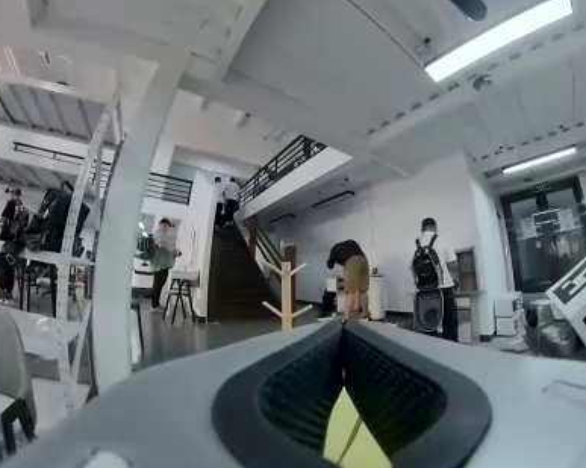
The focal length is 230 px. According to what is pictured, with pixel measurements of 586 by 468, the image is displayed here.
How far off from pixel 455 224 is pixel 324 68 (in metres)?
2.833

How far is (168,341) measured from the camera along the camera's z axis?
256.4 centimetres

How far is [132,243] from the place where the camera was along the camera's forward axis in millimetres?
1535

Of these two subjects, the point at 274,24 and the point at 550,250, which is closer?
the point at 274,24

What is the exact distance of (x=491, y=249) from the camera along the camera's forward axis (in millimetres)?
2791

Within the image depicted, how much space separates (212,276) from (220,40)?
129.48 inches

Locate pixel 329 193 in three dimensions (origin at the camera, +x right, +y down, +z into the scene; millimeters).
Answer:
(810, -930, 5077)

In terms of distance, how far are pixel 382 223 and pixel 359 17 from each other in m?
3.418

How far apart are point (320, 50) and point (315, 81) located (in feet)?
1.272

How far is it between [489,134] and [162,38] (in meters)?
4.249

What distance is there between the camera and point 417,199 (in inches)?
137.77

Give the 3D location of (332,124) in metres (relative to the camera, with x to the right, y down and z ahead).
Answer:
(0.469, -1.402, 2.696)

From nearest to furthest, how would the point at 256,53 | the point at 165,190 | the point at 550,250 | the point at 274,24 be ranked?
1. the point at 274,24
2. the point at 256,53
3. the point at 550,250
4. the point at 165,190

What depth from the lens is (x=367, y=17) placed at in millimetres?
1317

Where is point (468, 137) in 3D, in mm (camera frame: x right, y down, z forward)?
(2567, -1435, 2561)

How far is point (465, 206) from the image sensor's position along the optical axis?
2.767m

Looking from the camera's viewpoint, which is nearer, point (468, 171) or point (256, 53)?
point (256, 53)

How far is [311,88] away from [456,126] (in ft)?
6.760

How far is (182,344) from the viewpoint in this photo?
2.513m

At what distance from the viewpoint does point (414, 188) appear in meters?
3.559

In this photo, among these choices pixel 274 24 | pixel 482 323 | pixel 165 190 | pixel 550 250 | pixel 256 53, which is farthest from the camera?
pixel 165 190

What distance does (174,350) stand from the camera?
89.67 inches

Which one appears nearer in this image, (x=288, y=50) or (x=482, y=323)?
(x=288, y=50)
